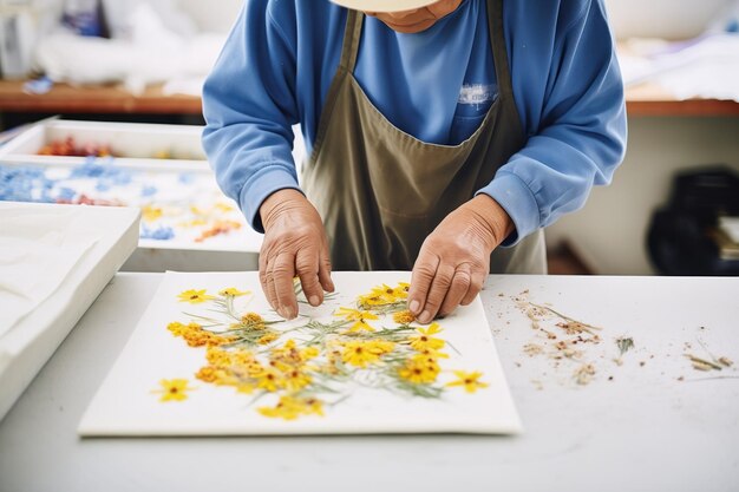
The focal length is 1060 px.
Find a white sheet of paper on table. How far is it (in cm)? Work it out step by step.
Location: (241, 413)
Endpoints: (106, 378), (503, 378)
Apparent span = 503 - 106 = 397 px
Real span ≈ 44.0 cm
Distance = focal length · real span / apparent span = 1060 · 44.0 / 397 = 117.5 cm
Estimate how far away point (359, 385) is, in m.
1.202
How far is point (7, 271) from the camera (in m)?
1.300
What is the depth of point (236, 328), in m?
1.306
